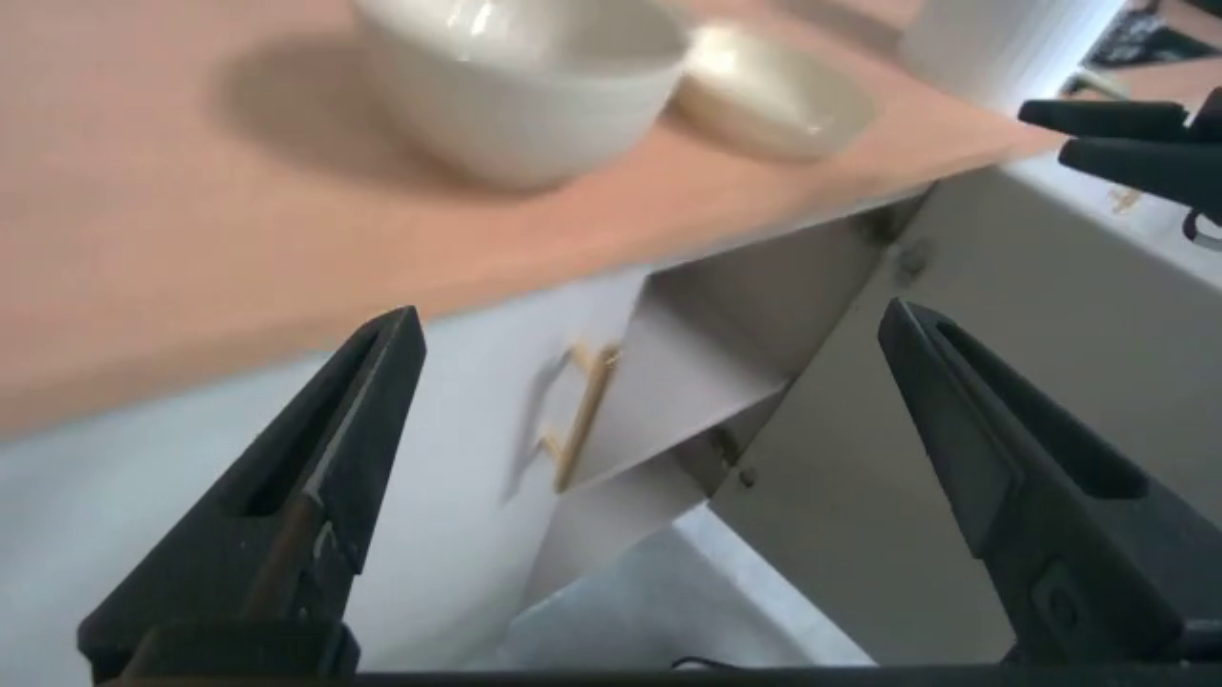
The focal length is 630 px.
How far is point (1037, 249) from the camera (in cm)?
52.1
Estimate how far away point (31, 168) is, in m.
0.214
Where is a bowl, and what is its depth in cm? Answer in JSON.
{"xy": [524, 84], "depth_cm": 21.6}
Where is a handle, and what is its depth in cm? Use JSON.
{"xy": [600, 363], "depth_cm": 35.3}
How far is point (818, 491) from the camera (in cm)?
82.5
